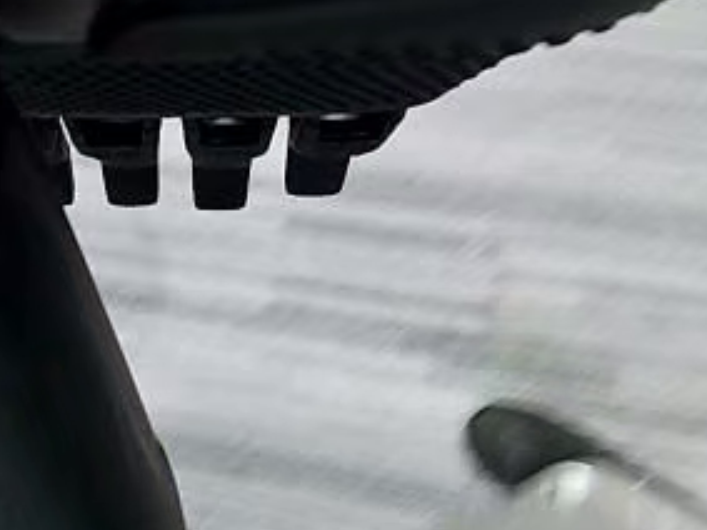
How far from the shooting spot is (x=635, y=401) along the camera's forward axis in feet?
2.110

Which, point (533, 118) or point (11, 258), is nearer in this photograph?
point (11, 258)

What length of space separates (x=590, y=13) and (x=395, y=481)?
1.876ft

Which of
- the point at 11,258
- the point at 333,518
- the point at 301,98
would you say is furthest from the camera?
the point at 333,518

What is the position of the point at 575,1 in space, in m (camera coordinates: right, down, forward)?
(0.017, -0.021, 0.069)

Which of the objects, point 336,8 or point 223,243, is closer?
point 336,8

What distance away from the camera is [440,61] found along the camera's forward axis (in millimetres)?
77

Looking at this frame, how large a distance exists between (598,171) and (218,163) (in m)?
0.615

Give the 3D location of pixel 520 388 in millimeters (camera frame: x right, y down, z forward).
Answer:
(129, 101, 638)

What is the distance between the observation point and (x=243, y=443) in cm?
61.1

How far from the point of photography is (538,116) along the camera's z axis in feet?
2.331

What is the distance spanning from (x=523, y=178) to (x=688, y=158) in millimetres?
128

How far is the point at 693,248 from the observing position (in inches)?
26.89

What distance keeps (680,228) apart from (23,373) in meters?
0.688

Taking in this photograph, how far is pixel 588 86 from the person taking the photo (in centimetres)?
72.2

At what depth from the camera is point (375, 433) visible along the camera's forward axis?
0.619 metres

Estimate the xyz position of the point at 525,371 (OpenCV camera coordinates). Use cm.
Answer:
(13.3, 8.7, 64.3)

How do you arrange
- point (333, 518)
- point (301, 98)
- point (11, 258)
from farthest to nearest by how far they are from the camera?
point (333, 518) → point (301, 98) → point (11, 258)

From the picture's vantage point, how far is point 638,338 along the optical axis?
657mm

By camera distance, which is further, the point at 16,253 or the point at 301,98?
the point at 301,98

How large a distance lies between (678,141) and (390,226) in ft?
0.781

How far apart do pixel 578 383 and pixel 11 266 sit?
625 mm

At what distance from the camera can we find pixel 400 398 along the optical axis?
24.78 inches
